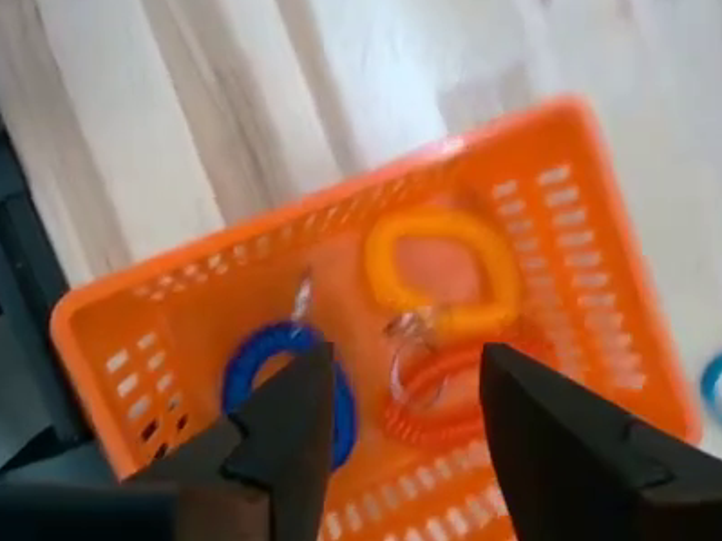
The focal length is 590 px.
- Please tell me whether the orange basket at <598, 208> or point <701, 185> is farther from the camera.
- point <701, 185>
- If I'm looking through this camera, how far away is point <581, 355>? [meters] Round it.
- 0.20 m
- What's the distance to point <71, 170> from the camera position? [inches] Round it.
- 8 in
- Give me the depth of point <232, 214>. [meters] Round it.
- 0.20 m
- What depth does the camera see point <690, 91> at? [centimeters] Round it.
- 24 cm
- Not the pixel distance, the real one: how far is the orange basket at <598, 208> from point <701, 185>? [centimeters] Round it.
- 10 cm
